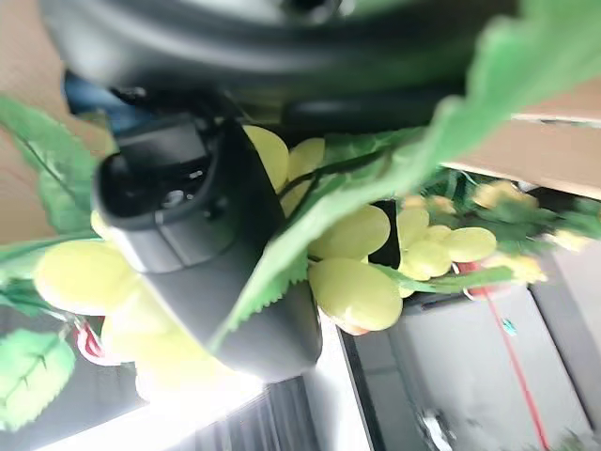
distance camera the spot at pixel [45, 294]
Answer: 0.079 m.
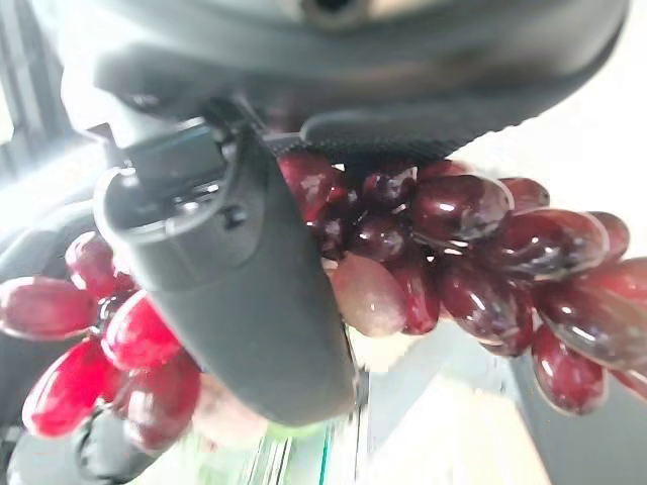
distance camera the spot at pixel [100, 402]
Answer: 0.099 m.
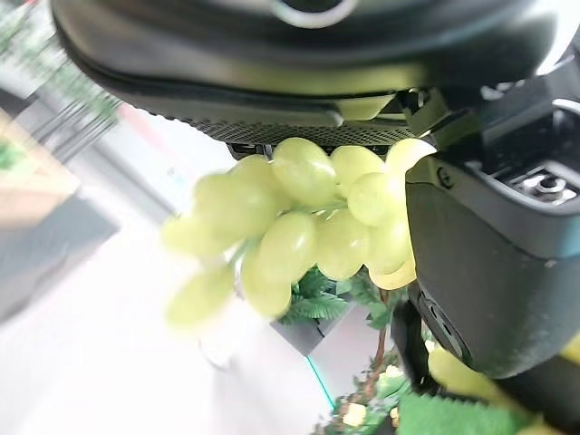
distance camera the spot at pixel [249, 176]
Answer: 0.108 m.
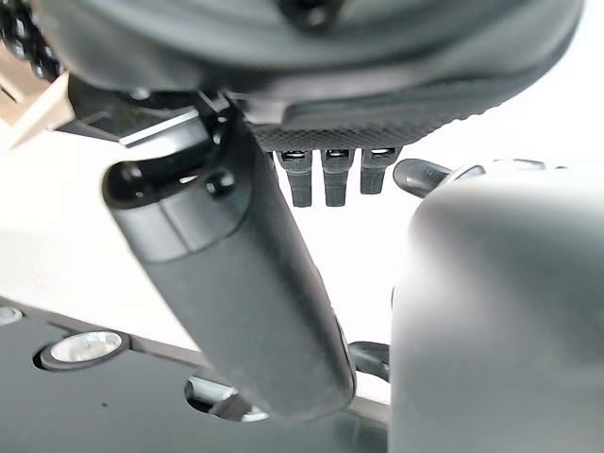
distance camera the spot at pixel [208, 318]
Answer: 0.053 m.
